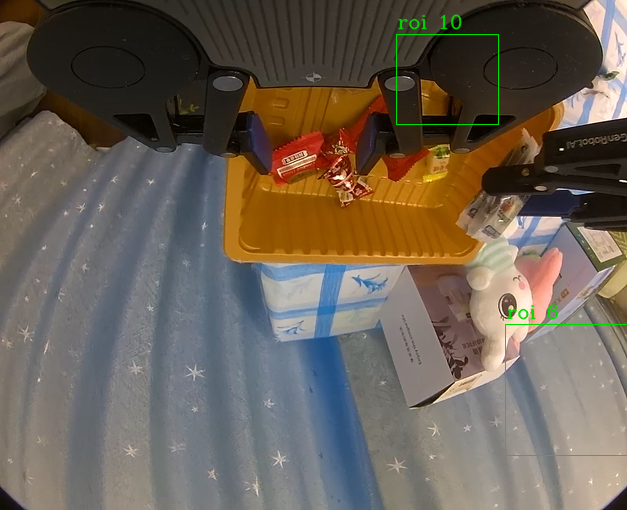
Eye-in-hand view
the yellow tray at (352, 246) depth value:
26.7 cm.
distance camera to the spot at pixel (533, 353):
62.6 cm.
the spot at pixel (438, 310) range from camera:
36.1 cm.
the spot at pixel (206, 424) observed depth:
36.1 cm.
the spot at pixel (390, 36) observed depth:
4.3 cm.
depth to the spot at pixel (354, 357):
52.0 cm.
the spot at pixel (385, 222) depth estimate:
29.6 cm.
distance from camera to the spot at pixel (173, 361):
41.5 cm.
